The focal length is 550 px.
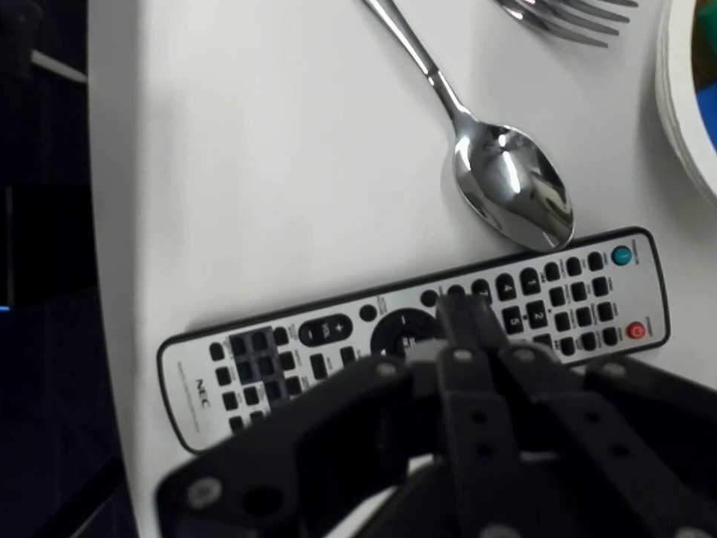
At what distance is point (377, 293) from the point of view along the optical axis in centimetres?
22.1

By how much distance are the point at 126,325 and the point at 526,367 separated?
184 mm

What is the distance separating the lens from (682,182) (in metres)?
0.23

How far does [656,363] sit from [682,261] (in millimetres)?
46

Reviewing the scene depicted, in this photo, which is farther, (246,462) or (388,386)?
(388,386)

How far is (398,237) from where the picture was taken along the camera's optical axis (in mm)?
238

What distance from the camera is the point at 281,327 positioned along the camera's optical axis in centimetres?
22.1

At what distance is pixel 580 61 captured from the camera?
9.06 inches

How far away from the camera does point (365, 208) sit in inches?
9.32

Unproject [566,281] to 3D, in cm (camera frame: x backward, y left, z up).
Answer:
(-22.0, -8.3, -0.5)

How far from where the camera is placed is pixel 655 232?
0.24 metres

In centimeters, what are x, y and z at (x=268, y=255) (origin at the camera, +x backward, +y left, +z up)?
(-23.9, 3.9, 0.6)

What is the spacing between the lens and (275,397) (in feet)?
0.73

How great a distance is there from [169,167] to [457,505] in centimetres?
20.1

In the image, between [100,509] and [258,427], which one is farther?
[100,509]

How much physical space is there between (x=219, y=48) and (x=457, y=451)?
202 mm

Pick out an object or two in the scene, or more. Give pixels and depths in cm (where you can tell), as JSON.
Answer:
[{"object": "spoon", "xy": [514, 187], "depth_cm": 21.1}, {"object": "fork", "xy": [565, 14]}, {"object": "remote", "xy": [364, 329], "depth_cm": 22.2}]

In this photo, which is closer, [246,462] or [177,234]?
[246,462]
